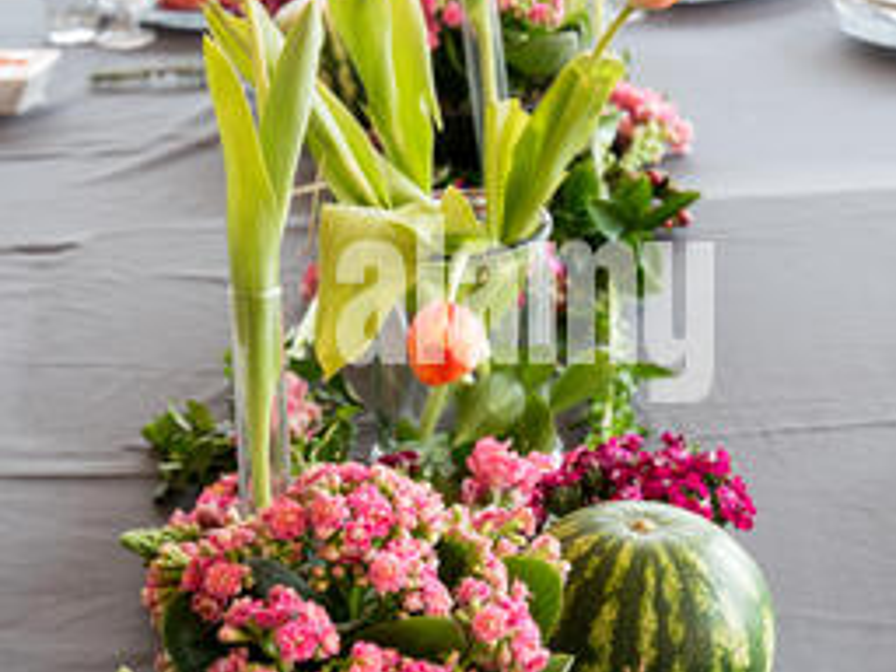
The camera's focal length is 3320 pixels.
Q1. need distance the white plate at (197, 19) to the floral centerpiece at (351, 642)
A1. 1.80 m

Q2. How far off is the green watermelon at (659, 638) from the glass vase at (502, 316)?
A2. 0.32 m

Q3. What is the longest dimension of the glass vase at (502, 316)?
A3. 0.19 m

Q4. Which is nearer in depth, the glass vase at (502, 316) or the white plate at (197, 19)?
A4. the glass vase

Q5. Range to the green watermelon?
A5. 1.85 m

